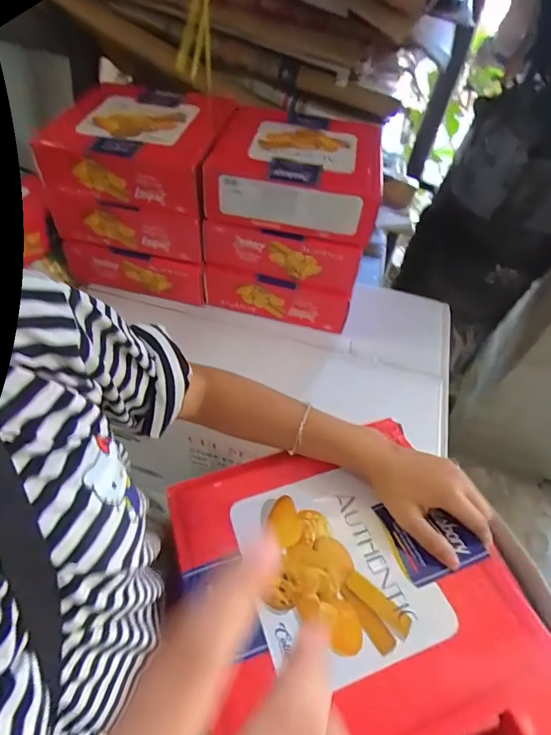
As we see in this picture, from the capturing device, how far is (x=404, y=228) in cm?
104.1

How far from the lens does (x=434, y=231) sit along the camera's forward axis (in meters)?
1.255

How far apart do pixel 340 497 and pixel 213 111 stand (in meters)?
0.686

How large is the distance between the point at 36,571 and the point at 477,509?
0.347m

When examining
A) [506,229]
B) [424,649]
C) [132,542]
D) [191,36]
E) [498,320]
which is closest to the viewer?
[132,542]

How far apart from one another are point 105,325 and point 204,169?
16.91 inches

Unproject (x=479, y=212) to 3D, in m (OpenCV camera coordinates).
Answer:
(0.524, -0.397, 1.094)

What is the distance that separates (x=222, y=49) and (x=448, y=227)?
0.737 m

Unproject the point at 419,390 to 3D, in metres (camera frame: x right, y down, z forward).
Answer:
(0.255, 0.041, 0.753)

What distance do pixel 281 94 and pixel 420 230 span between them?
61.8cm

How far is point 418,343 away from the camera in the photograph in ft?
2.602

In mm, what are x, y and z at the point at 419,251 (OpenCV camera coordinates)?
(454, -365, 1342)

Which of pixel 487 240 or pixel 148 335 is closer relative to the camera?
pixel 148 335

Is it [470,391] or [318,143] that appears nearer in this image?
[318,143]

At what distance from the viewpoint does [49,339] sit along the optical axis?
246 millimetres

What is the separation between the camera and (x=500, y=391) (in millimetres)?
1378

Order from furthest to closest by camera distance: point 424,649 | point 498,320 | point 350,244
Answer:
point 498,320
point 350,244
point 424,649

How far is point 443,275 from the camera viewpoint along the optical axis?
1.321 meters

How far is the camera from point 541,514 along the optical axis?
1.488m

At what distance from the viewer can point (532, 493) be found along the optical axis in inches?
60.02

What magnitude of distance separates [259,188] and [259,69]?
1.228ft

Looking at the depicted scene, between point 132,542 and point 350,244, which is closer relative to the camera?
point 132,542

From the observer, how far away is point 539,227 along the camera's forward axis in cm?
101.0
